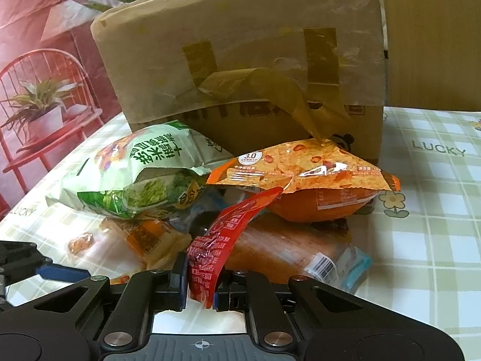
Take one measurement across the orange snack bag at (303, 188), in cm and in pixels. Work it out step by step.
Actual size ~ 6.3 cm
Opposite edges: (297, 140), (308, 222)
Size in pixels = sqrt((308 - 297)**2 + (222 - 140)**2) = 83 px
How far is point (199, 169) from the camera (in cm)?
20.9
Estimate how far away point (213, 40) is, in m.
0.220
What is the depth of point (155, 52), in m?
0.247
